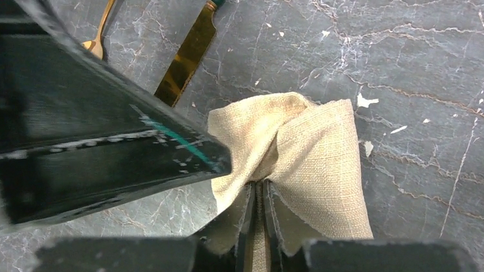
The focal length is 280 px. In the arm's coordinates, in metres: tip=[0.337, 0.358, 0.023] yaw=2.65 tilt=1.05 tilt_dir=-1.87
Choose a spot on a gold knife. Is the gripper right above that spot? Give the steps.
Gold knife: at (192, 51)
Going straight down, the gripper lands at: (267, 188)
Error right in the image ≈ -0.050 m
Error up in the image ≈ 0.090 m
Image right, in the arm's axes = (cos(yaw), sin(yaw)) = (cos(2.65), sin(2.65)) = (-0.882, 0.472)
Image up, in the arm's axes = (-sin(yaw), cos(yaw)) = (-0.472, -0.882)
Move = error right · image right + error up · image up = -0.050 · (-0.882, 0.472) + 0.090 · (-0.472, -0.882) = (0.002, -0.103) m
Target = tip + move = (0.337, 0.358) + (0.002, -0.103) = (0.339, 0.255) m
Length of the move = √(0.002² + (-0.103)²) = 0.103 m
Lined up (within 0.02 m)? 0.103 ≥ 0.02, so no
